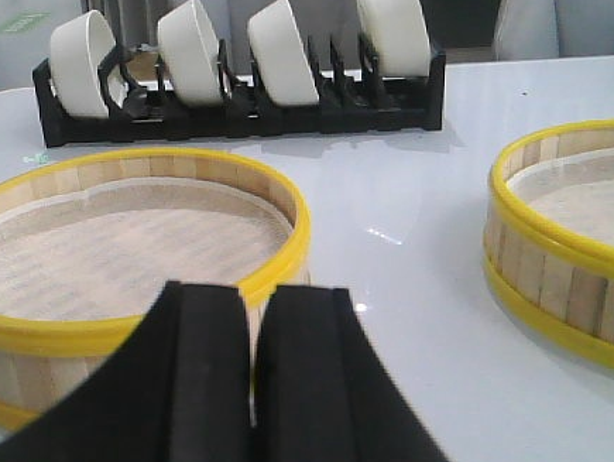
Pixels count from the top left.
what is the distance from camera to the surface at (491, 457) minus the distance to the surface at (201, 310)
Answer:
~23.1 cm
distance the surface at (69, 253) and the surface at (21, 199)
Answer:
~5.8 cm
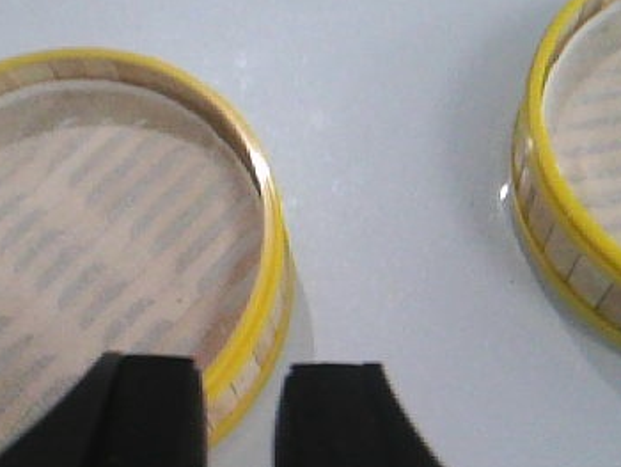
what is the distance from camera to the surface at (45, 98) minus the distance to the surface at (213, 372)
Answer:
~9.3 cm
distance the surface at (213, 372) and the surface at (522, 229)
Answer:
~17.0 cm
